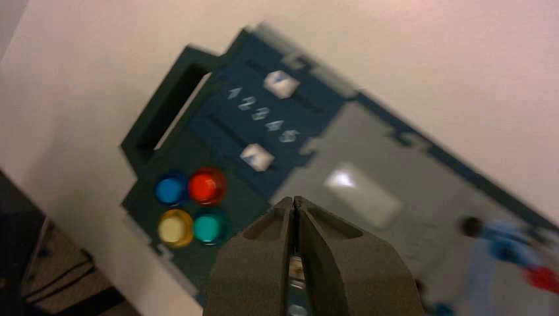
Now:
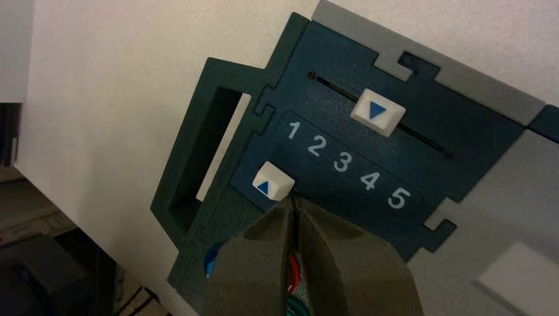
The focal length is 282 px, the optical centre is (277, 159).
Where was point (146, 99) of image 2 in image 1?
[123, 81]
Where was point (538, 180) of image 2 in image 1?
[354, 125]
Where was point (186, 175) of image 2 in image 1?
[155, 123]
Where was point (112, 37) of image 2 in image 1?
[104, 29]
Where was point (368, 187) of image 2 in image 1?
[275, 128]
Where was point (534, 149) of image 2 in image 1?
[353, 109]
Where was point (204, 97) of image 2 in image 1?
[180, 69]
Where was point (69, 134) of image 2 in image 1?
[37, 103]
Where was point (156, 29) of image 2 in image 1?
[144, 30]
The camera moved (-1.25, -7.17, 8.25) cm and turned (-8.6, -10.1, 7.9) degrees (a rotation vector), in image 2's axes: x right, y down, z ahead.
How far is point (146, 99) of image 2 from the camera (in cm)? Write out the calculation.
In image 1: (123, 81)
Lens distortion: small
With the camera's turn undone = (123, 81) rotated by (8.6, 10.1, -7.9) degrees = (165, 60)
Shift in y = 60 - 99 = -39 px
Pixels from centre = 60 - 159 = -99 px
Depth = (focal length * move down - pixels from centre * move ahead) / shift = (282 * (-7.17) - (-99) * 8.25) / (-39) = (-2021.94 - (-816.75)) / (-39) = -1205.19 / (-39) = 30.9 cm
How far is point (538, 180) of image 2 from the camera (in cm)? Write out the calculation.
In image 1: (354, 125)
Lens distortion: small
With the camera's turn undone = (354, 125) rotated by (8.6, 10.1, -7.9) degrees = (405, 62)
Shift in x = 405 - 538 = -133 px
Pixels from centre = 405 - 277 = 128 px
Depth = (focal length * move right - pixels from centre * move ahead) / shift = (282 * (-1.25) - 128 * 8.25) / (-133) = (-352.5 - 1056) / (-133) = -1408.5 / (-133) = 10.6 cm
